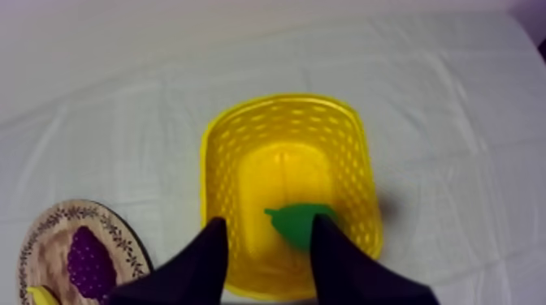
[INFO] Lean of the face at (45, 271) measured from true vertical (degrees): 86°
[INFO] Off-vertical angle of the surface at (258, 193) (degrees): 86°
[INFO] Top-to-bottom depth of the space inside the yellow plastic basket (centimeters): 10 centimeters
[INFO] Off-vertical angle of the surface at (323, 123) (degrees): 11°
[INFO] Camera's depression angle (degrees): 70°
